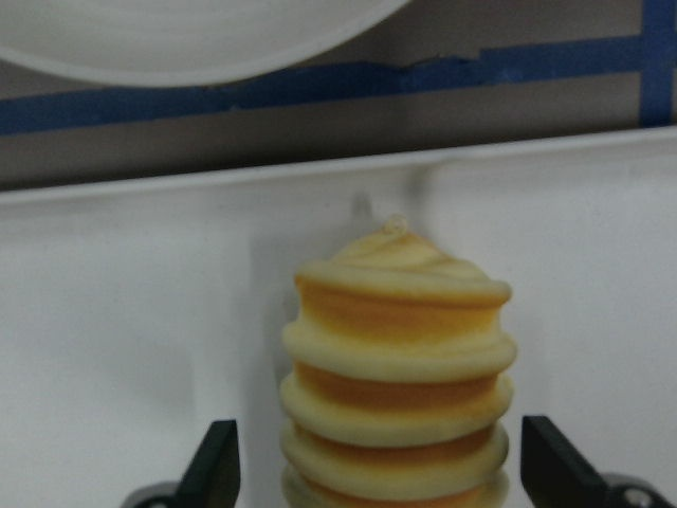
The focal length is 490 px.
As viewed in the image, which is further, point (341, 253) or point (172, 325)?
point (172, 325)

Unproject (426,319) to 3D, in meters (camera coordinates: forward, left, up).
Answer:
(0.117, -0.020, -0.015)

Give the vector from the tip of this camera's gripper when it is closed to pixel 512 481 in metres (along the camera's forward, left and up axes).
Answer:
(0.015, -0.049, -0.023)

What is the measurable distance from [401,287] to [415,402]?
0.092ft

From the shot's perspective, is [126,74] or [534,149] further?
[534,149]

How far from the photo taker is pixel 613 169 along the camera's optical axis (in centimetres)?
14.7

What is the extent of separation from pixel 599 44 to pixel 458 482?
12.6 centimetres

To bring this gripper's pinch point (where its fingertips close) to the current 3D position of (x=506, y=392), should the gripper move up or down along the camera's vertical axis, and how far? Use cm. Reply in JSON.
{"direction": "up", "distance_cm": 2.1}

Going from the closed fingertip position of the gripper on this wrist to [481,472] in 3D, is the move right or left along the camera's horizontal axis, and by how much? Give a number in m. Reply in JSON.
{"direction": "right", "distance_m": 0.024}

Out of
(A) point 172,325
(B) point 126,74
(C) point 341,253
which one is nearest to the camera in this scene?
(B) point 126,74

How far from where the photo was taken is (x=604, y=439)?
6.76 inches

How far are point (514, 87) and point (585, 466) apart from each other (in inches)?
4.02

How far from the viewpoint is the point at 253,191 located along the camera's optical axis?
14.5 centimetres

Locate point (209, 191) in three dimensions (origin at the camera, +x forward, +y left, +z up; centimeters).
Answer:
(14.5, 3.8, 1.9)

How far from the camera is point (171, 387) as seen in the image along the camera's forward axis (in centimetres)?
16.2

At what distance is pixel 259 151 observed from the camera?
0.14 m

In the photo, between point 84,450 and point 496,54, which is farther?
point 84,450

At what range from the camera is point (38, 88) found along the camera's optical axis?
13.8cm

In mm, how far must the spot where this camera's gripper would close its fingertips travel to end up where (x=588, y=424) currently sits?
75

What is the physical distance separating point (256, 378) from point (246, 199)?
59 millimetres

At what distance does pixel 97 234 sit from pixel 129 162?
0.02 m

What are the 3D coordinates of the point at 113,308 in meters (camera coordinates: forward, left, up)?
(0.154, 0.071, -0.017)

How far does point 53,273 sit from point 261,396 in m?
0.07

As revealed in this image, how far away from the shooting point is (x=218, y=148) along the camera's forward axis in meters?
0.14

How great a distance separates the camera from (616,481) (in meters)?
0.18

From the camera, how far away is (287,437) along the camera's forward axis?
13.9 centimetres

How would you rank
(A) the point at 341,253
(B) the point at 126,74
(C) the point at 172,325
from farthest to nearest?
(C) the point at 172,325
(A) the point at 341,253
(B) the point at 126,74
